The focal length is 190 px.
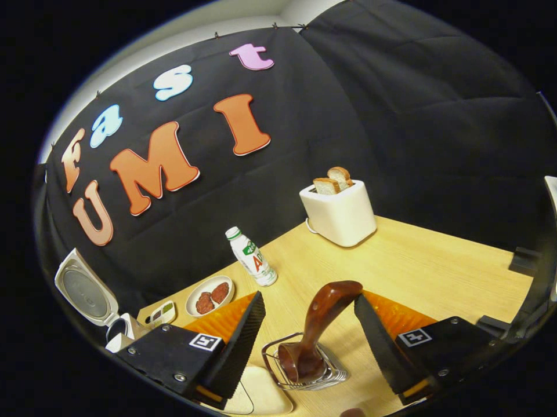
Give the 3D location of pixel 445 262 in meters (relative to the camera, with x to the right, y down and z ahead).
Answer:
(0.306, 0.115, 0.226)

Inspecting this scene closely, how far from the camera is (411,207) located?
693mm

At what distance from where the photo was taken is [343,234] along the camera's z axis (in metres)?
0.413

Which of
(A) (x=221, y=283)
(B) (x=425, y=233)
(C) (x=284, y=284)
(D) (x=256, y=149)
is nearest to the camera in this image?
(B) (x=425, y=233)

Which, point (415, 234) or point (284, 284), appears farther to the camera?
point (284, 284)

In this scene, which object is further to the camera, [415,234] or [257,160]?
[257,160]

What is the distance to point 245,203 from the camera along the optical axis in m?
0.732

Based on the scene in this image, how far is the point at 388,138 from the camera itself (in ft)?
2.118

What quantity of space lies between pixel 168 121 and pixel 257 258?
0.677 m

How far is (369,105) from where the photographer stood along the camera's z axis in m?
0.632

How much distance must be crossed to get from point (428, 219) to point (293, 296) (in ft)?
2.293

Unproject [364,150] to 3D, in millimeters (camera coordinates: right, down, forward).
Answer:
(408, -329, 797)

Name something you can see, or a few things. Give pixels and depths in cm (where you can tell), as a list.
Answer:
- small dish (161, 313)
- wire chopstick holder (336, 377)
- small bottle (250, 259): 42.7 cm
- dark wooden spoon (320, 321): 11.5 cm
- white toaster (338, 213): 39.1 cm
- white dish (260, 397)

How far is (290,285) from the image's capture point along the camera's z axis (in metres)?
0.421

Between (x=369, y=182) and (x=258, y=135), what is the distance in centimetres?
58.1

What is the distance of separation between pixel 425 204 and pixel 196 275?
107.3 cm

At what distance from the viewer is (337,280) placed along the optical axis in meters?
0.357

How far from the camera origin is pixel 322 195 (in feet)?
1.357
